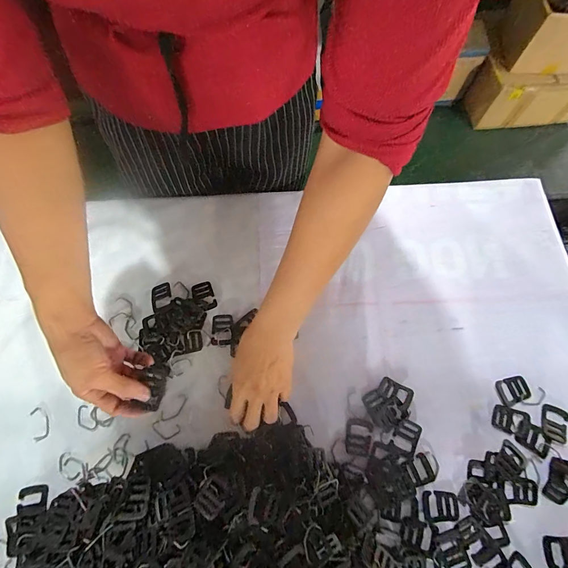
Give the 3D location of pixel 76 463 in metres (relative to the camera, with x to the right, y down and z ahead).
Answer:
(-0.263, 0.227, 0.412)

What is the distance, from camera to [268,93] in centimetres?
40.2

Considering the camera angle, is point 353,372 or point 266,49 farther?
point 353,372

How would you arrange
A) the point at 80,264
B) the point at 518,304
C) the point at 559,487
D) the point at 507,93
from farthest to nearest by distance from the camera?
the point at 507,93, the point at 518,304, the point at 559,487, the point at 80,264

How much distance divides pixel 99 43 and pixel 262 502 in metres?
0.501

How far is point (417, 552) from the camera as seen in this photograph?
375 mm

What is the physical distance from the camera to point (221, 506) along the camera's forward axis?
0.358 m

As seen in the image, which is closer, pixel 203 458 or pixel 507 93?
pixel 203 458

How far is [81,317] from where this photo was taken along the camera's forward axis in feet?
1.071

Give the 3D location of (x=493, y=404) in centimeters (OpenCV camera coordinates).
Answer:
(27.8, 16.0, 43.0)

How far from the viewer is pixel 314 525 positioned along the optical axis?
1.156 feet

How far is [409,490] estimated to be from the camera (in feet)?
1.301

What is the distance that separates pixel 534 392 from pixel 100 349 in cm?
53.8

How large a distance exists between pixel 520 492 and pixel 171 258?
0.556m

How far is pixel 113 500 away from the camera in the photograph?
378 millimetres

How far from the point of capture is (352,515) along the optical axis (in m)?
0.381

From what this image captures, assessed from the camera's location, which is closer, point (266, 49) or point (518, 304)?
point (266, 49)

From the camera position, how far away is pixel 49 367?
46.1 cm

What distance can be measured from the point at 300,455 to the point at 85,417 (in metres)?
0.286

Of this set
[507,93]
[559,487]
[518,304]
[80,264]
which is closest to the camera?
[80,264]

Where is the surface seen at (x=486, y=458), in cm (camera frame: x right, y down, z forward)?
(25.2, 21.7, 40.3)

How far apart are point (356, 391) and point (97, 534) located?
1.124 feet

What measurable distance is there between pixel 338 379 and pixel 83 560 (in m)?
0.353
